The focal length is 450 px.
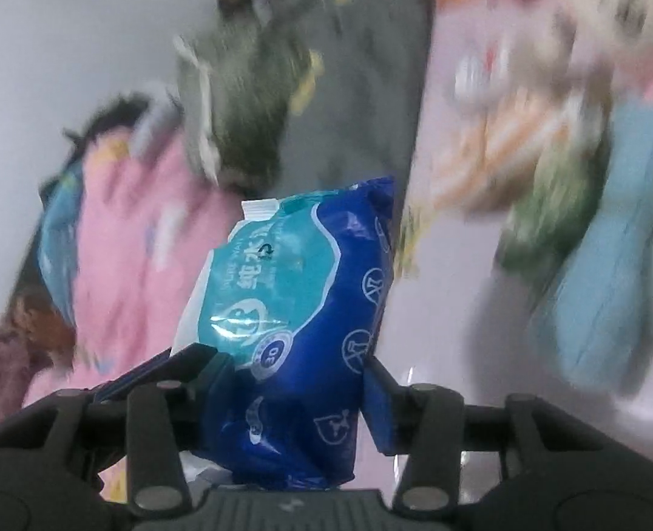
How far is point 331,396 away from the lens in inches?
4.84

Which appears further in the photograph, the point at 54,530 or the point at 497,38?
the point at 497,38

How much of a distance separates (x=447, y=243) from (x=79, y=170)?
3.803 ft

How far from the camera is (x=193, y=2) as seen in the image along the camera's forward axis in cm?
241.6

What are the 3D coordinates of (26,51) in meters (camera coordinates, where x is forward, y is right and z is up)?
(1.853, -1.600, 1.162)

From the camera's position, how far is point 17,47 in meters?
1.823

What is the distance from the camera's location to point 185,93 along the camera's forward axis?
2.772 feet

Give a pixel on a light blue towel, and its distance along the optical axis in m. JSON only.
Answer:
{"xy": [612, 253], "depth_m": 0.177}

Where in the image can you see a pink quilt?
(139, 253)

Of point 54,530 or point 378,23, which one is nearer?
point 54,530

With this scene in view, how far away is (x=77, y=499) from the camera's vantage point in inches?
1.99

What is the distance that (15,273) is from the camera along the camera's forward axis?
1818mm

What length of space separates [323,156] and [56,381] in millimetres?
1017

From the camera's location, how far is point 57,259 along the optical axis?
43.74 inches

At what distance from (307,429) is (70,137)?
7.919 feet

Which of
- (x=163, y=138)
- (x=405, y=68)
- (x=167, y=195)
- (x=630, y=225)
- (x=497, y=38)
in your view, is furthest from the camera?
(x=163, y=138)

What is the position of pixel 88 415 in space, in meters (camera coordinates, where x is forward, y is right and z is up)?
(0.077, -0.046, -0.030)

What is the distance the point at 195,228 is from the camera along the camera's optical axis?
534 mm

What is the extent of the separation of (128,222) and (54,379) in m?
0.652
